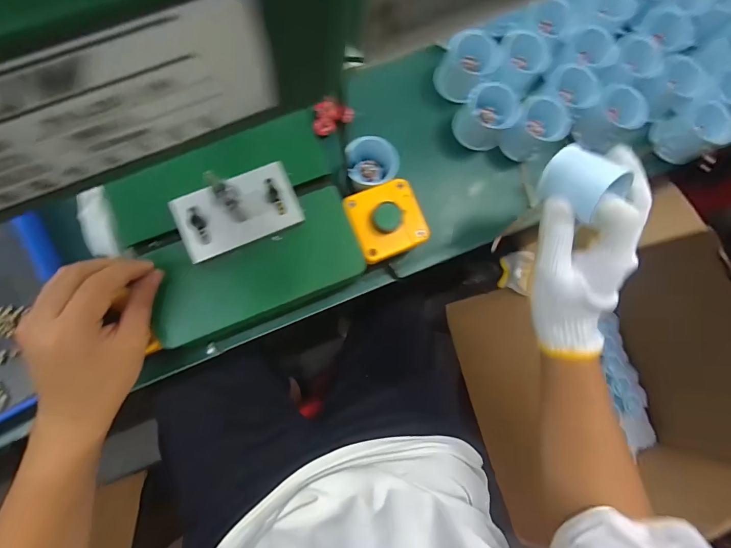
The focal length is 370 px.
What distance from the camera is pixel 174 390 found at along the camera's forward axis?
50.9 cm

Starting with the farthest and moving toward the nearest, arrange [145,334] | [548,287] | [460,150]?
1. [460,150]
2. [548,287]
3. [145,334]

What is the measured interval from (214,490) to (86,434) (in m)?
0.26

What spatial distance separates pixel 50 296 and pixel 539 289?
1.263 ft

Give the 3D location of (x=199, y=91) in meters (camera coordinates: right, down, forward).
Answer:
(-0.033, -0.037, 0.074)

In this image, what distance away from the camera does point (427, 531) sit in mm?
333

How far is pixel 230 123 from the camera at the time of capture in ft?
0.29

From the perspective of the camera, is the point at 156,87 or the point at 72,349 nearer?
the point at 156,87

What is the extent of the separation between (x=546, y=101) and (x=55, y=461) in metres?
0.56

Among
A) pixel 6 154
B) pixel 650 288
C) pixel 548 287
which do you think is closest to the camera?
pixel 6 154

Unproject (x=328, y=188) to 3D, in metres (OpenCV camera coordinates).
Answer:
(-0.035, -0.081, 0.346)

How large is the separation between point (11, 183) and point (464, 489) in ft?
1.76

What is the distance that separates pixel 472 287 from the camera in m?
1.16

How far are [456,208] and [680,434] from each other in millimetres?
1101

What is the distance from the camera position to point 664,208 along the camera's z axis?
89.1 cm

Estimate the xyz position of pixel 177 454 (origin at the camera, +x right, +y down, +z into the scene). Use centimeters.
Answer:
(-25.3, 24.4, 49.7)

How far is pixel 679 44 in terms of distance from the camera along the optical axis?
0.43 metres

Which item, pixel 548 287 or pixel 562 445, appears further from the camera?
pixel 562 445

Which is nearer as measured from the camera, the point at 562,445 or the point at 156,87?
the point at 156,87

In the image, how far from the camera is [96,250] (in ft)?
1.24

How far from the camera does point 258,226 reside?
326mm

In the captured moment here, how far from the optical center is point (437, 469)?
47.3 cm

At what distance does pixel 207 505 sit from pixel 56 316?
352 millimetres
